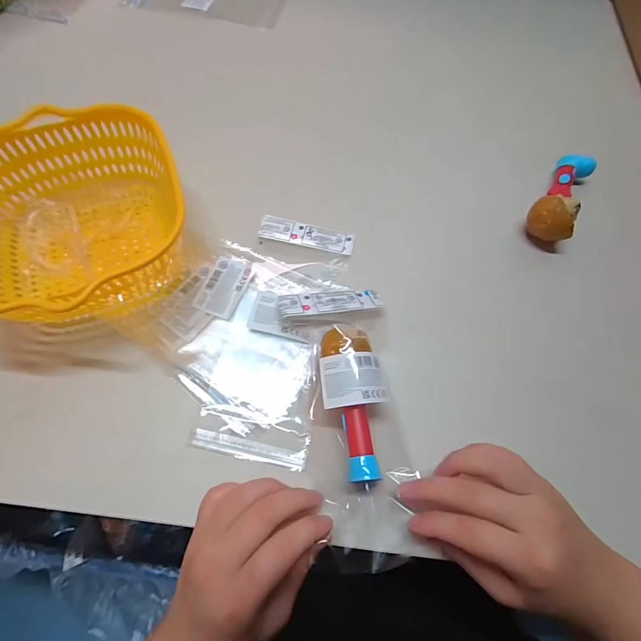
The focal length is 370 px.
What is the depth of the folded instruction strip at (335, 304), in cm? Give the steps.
Endpoints: (277, 307), (380, 299)
True size ≈ 9.6 cm
Apparent size = √((380 − 277)² + (307 − 299)²) = 103 px
Distance = focal length × true size / apparent size = 370 × 9.6 / 103 = 34.5 cm
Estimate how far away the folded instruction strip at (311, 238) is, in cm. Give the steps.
Endpoints: (259, 225), (353, 245)
True size ≈ 10.1 cm
Apparent size = √((353 − 259)² + (245 − 225)²) = 96 px
Distance = focal length × true size / apparent size = 370 × 10.1 / 96 = 38.9 cm
